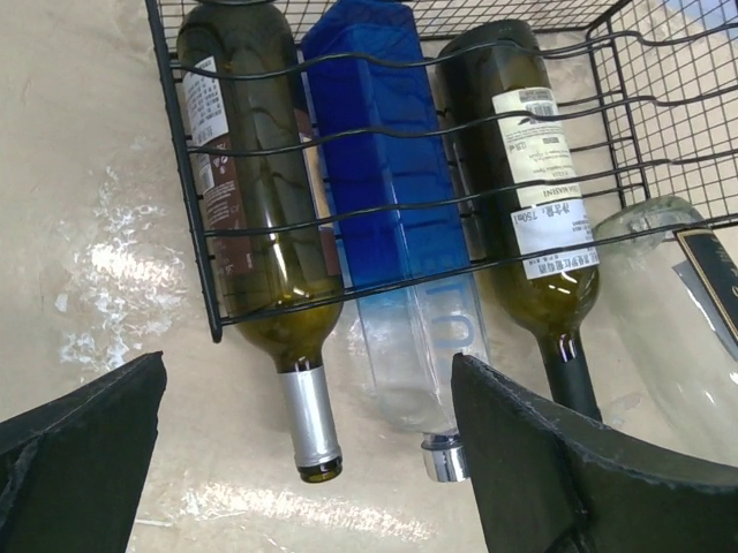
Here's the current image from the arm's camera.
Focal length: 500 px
The left/right displacement of the wine bottle at column 722, row 371 relative to the tool tip is 9.6in right.
The wine bottle at column 722, row 371 lies ahead of the gripper tips, along the gripper axis, by 3.0in.
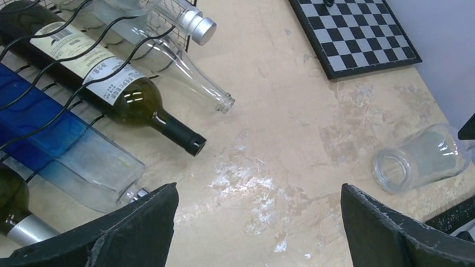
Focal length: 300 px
The left/right displacement of the wine bottle at column 69, row 153 relative to the tool tip is 8.7in left.
The wine bottle at column 69, row 153 lies ahead of the gripper tips, along the gripper axis, by 5.0in.
